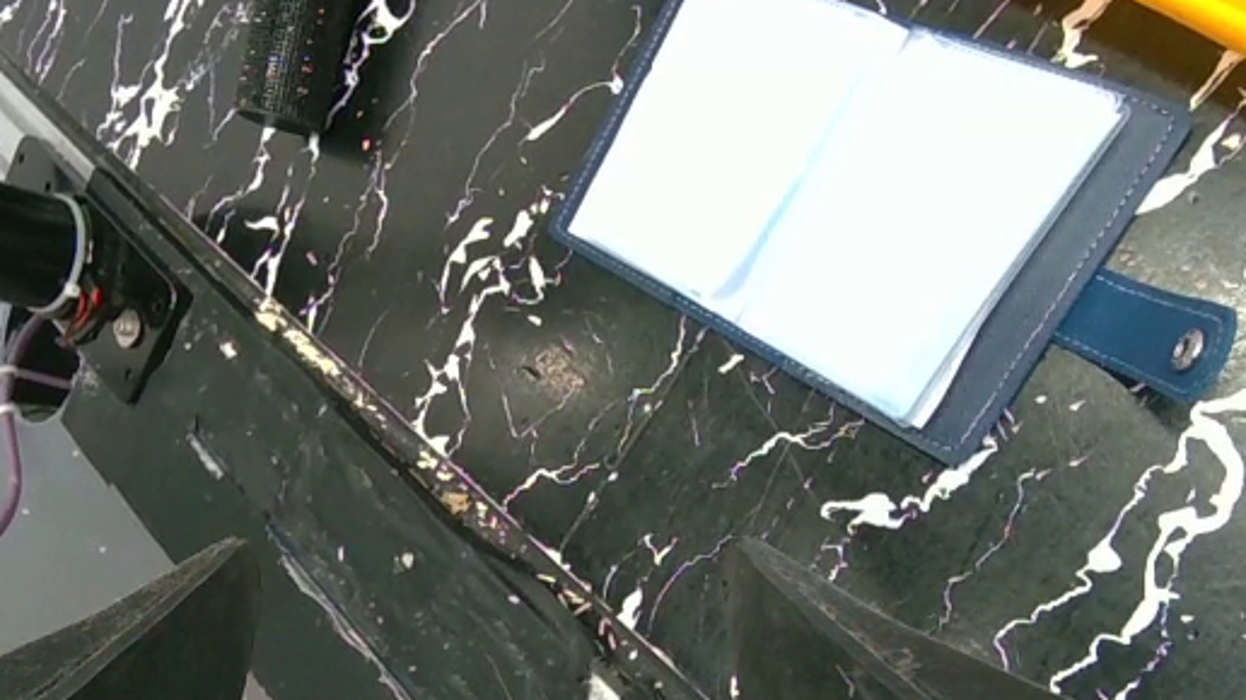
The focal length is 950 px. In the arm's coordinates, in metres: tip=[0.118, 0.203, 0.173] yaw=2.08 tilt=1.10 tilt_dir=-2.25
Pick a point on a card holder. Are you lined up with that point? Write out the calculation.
Card holder: at (1186, 353)
Spot straight below the gripper: (819, 554)
Offset right in the image ≈ 0.092 m
Offset up in the image ≈ 0.045 m
Image right, in the arm's axes = (cos(yaw), sin(yaw)) = (cos(2.08), sin(2.08)) = (-0.487, 0.873)
Image up, in the arm's axes = (-sin(yaw), cos(yaw)) = (-0.873, -0.487)
Move = offset right * image right + offset up * image up = 0.092 * (-0.487, 0.873) + 0.045 * (-0.873, -0.487) = (-0.084, 0.058) m
New position = tip + move = (0.118, 0.203) + (-0.084, 0.058) = (0.034, 0.261) m
Length of the move = sqrt((-0.084)^2 + 0.058^2) = 0.102 m
Lined up (within 0.02 m)? 0.102 >= 0.02, so no
